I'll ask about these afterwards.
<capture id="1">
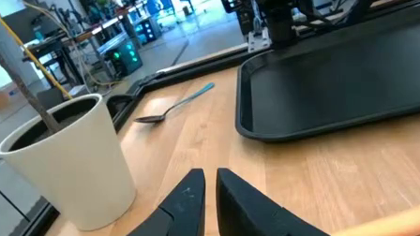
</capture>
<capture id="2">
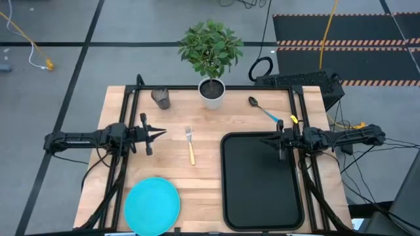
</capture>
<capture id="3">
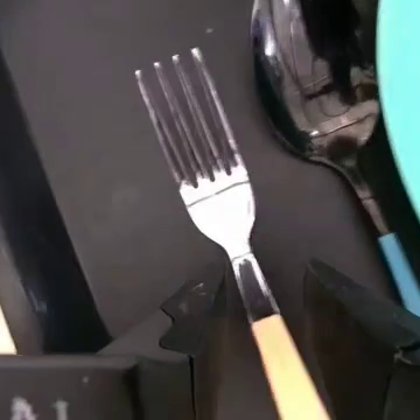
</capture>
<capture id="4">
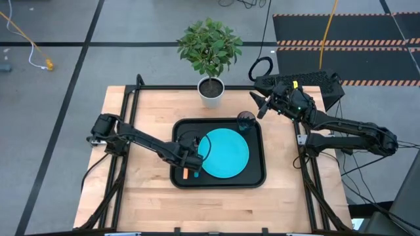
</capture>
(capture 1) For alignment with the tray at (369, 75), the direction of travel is right.
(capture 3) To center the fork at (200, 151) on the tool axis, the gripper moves 0.8 inches to the left and 1.1 inches up.
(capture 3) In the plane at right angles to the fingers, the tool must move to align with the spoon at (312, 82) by 0.7 inches to the right and 2.1 inches up.
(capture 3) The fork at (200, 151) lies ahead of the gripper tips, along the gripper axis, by 1.7 inches.
